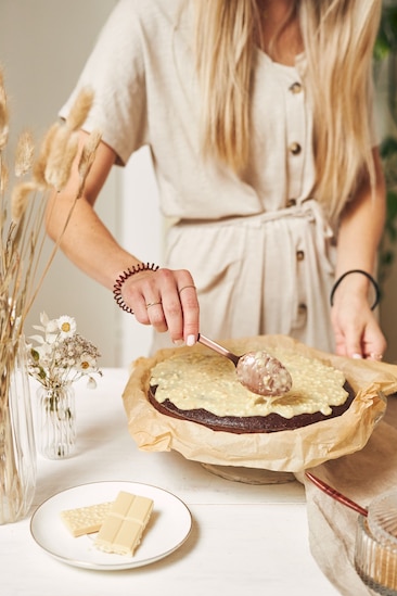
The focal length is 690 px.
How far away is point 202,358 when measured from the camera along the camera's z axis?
1275mm

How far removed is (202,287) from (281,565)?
0.94 m

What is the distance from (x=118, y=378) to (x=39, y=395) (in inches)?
13.4

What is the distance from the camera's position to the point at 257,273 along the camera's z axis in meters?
1.71

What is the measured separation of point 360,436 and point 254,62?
989mm

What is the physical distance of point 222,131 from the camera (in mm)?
1586

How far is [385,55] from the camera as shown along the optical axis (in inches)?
101

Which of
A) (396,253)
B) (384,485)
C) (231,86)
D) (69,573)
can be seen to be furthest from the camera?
(396,253)

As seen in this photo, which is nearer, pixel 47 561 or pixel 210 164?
pixel 47 561

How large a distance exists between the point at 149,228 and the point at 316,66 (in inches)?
45.9

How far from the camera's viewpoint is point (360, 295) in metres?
1.57

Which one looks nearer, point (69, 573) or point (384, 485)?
point (69, 573)

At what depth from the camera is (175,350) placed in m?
1.34

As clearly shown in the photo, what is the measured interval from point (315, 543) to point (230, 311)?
923mm

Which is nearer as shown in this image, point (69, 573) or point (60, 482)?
point (69, 573)

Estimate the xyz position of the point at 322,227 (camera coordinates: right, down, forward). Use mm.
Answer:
(315, -179, 1753)

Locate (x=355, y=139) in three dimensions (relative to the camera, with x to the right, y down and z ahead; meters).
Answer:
(0.38, -0.39, 1.69)

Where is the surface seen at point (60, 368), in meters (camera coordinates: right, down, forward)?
(-0.22, 0.11, 1.10)

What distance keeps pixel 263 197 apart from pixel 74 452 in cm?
84

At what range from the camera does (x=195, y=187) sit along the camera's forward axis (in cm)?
166

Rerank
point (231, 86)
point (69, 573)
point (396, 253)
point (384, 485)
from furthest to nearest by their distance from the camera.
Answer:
point (396, 253)
point (231, 86)
point (384, 485)
point (69, 573)

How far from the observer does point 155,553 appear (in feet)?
2.80

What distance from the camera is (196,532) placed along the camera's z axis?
93 cm
